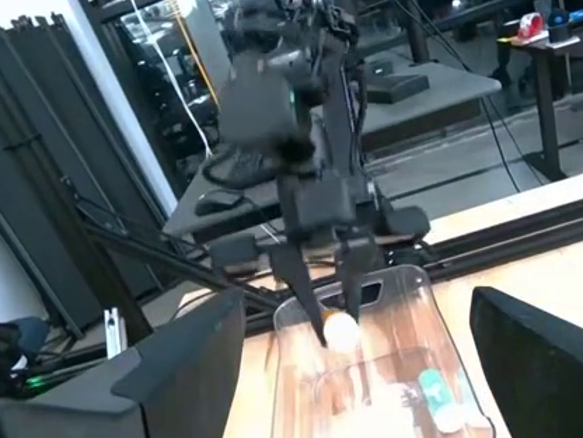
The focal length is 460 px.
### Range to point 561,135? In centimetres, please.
around 282.1 centimetres

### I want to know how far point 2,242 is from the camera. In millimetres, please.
around 2689 millimetres

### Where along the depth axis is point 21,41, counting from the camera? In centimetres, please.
around 286.0 centimetres

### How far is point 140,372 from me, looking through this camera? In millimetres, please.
around 66 millimetres

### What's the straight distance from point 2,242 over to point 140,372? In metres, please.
around 3.093 metres

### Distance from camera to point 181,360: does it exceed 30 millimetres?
yes

